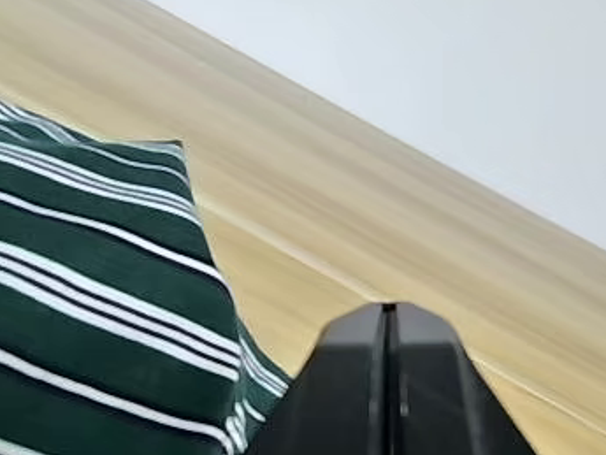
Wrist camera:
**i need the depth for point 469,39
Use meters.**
0.591 m from the camera.

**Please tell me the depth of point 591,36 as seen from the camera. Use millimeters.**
559 mm.

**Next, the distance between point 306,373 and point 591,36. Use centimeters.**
That's roughly 61.2 cm.

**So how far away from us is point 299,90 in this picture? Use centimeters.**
Approximately 63.8 cm.

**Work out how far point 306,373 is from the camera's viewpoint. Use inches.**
I'd estimate 2.8 in.

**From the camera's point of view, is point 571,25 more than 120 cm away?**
no

